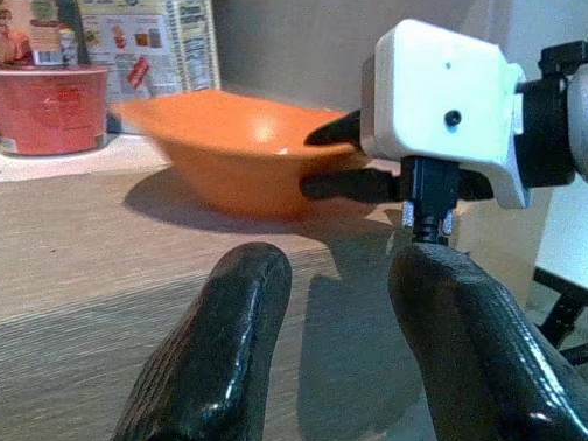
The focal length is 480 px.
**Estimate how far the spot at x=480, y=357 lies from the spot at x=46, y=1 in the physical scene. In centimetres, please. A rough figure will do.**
roughly 56 cm

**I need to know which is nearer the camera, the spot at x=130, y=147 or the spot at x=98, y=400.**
the spot at x=98, y=400

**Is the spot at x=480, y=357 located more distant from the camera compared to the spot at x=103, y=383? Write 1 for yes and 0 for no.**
0

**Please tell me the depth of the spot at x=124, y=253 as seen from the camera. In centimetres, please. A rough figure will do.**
roughly 26 cm

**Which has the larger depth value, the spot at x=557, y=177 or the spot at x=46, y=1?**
the spot at x=46, y=1

